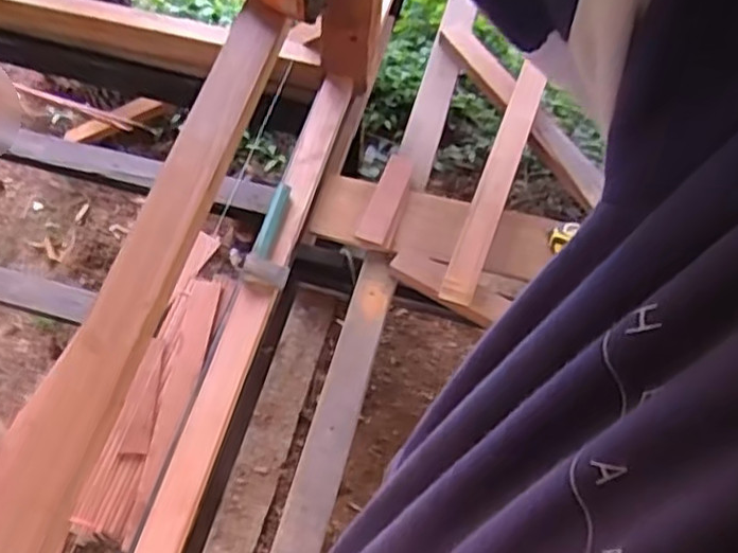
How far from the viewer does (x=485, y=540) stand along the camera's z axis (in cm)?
24.2

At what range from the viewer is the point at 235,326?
1528 mm

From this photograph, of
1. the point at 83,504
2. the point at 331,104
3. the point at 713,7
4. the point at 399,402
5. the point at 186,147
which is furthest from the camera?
the point at 399,402

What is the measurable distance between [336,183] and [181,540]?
0.922 m

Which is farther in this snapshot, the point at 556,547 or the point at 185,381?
the point at 185,381

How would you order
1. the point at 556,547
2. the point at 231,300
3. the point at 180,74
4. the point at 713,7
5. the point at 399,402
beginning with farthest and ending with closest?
the point at 399,402
the point at 180,74
the point at 231,300
the point at 556,547
the point at 713,7

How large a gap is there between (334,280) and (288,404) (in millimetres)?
722

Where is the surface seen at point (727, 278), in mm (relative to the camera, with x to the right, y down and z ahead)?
(88, 1, 187)

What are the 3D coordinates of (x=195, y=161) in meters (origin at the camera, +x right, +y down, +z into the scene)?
(-0.266, -0.169, 1.107)

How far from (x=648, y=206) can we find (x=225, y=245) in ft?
8.512

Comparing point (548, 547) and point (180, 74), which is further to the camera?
point (180, 74)

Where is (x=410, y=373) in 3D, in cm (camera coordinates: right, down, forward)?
(14.1, 35.4, 257.3)

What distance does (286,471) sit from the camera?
7.457 ft

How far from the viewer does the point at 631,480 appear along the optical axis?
195 millimetres

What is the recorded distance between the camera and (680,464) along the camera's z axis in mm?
183

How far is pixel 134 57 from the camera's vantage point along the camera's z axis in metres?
2.285

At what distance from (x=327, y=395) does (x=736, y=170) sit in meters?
1.321

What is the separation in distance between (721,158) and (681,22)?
0.035 meters

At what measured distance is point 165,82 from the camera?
91.86 inches

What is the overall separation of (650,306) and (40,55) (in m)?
2.633

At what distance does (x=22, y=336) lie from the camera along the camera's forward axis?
8.098 ft

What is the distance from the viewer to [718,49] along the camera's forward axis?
0.180 metres
